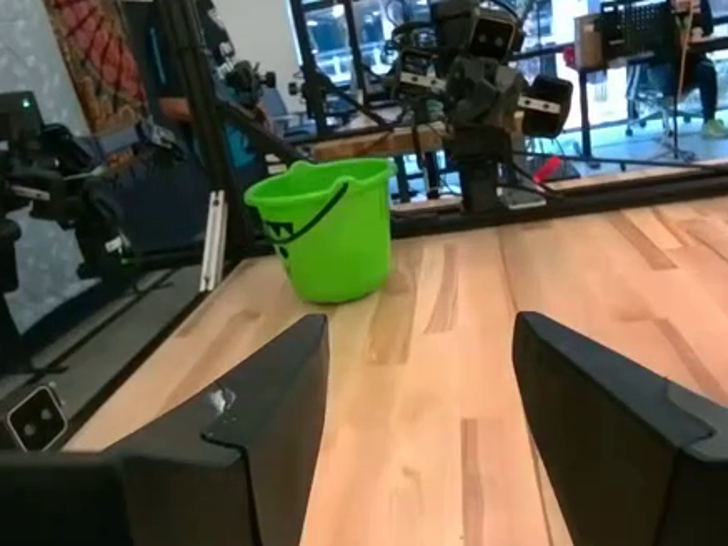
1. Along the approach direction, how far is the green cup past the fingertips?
417 millimetres.
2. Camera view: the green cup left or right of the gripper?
Left.
